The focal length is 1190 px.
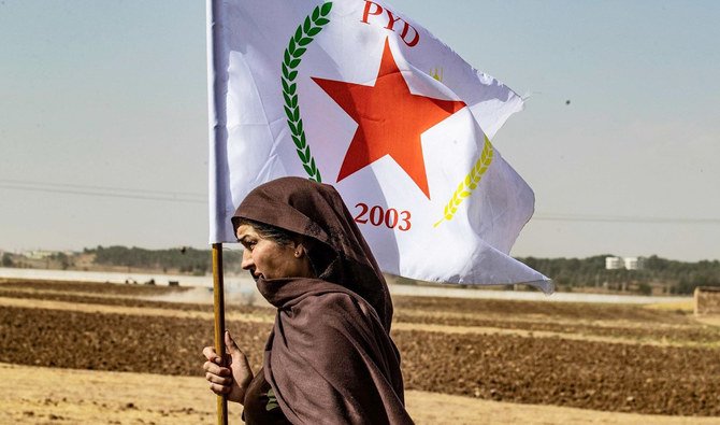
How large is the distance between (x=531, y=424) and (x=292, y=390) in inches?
499

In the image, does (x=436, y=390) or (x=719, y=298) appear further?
(x=719, y=298)

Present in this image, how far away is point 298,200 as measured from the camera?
9.54 feet

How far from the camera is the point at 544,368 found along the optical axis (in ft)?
73.1

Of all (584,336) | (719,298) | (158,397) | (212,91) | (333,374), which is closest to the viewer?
(333,374)

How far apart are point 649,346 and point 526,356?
740 centimetres

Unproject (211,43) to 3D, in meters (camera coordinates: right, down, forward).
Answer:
(-0.55, -0.63, 4.43)

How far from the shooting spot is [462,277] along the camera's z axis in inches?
191

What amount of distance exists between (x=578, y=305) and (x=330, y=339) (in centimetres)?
7328

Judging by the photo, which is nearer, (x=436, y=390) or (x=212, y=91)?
(x=212, y=91)

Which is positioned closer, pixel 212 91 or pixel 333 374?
pixel 333 374

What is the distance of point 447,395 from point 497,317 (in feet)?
116

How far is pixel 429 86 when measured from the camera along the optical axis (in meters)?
5.12

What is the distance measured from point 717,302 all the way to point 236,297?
25.3 meters

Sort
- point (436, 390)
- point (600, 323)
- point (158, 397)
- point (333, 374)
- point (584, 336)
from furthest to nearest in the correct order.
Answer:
1. point (600, 323)
2. point (584, 336)
3. point (436, 390)
4. point (158, 397)
5. point (333, 374)

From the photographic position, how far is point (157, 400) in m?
15.5

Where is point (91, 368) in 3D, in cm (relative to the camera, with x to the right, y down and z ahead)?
(-441, 256, 1961)

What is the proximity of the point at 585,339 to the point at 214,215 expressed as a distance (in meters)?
33.4

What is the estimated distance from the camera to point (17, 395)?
602 inches

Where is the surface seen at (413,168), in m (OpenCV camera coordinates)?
(0.22, -0.18, 4.91)

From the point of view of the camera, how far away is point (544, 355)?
25688mm

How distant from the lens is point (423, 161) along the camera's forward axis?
4.97 m

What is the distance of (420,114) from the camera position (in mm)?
5117
